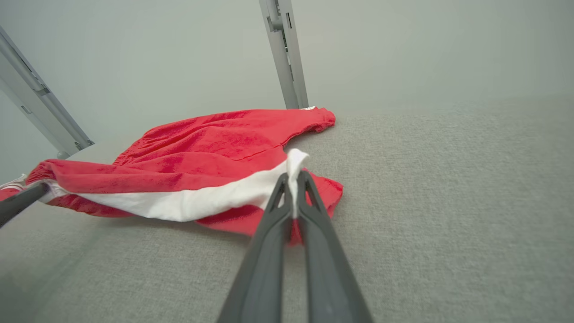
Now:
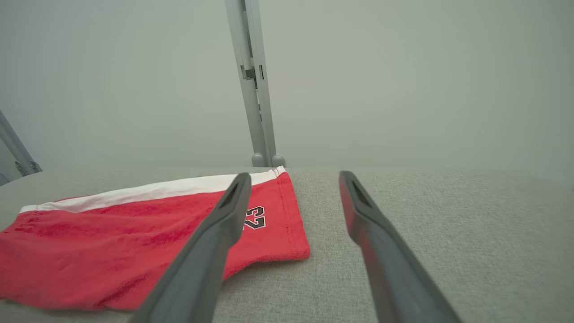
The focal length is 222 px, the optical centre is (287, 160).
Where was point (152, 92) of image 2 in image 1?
[184, 59]
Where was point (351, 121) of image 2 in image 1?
[388, 64]
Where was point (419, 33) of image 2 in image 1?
out of view
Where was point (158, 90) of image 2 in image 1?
[190, 57]
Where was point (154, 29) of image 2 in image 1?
out of view
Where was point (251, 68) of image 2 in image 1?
[278, 19]
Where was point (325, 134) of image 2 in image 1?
[360, 82]
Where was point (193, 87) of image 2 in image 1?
[222, 48]
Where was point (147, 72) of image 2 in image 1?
[177, 39]
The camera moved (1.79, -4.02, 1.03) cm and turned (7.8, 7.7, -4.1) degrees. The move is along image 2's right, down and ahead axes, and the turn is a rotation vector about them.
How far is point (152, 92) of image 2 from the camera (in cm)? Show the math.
Match in image 1: (184, 59)
Lens distortion: small
Corrected for the turn = (184, 59) rotated by (-7.8, -7.7, 4.1) degrees = (159, 80)
Disparity in y = 80 - 92 = -12 px
Pixels from centre = 80 - 160 = -80 px
Depth = (focal length * move down - pixels from centre * move ahead) / disparity = (222 * (-4.02) - (-80) * 1.03) / (-12) = (-892.44 - (-82.4)) / (-12) = -810.04 / (-12) = 67.5 cm
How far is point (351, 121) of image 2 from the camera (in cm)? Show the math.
Match in image 1: (388, 64)
Lens distortion: small
Corrected for the turn = (388, 64) rotated by (-7.8, -7.7, 4.1) degrees = (355, 107)
Disparity in y = 107 - 121 = -14 px
Pixels from centre = 107 - 160 = -53 px
Depth = (focal length * move down - pixels from centre * move ahead) / disparity = (222 * (-4.02) - (-53) * 1.03) / (-14) = (-892.44 - (-54.59)) / (-14) = -837.85 / (-14) = 59.8 cm
